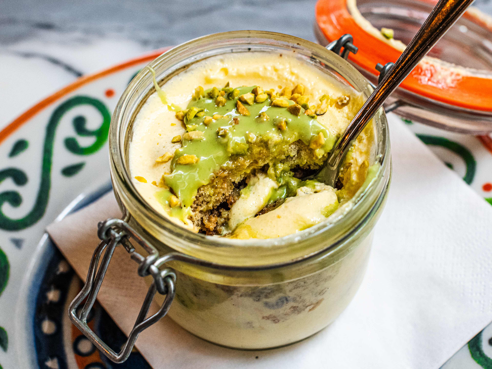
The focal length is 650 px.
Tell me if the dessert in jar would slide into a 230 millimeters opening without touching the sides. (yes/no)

Yes.

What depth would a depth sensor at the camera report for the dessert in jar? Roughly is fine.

~236 millimeters.

